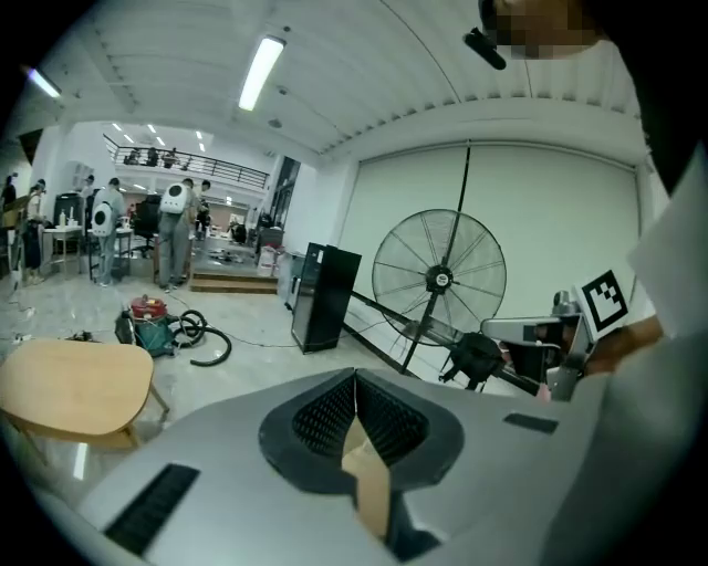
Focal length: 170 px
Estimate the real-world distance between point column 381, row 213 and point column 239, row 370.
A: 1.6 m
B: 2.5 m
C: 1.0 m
B
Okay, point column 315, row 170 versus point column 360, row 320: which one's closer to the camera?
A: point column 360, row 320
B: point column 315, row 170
A
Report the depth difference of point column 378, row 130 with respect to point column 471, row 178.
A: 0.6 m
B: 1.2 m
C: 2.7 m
A
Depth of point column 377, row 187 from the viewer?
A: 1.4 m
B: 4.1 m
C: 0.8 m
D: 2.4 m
D
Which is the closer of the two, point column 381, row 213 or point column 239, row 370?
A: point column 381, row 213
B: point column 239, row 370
B
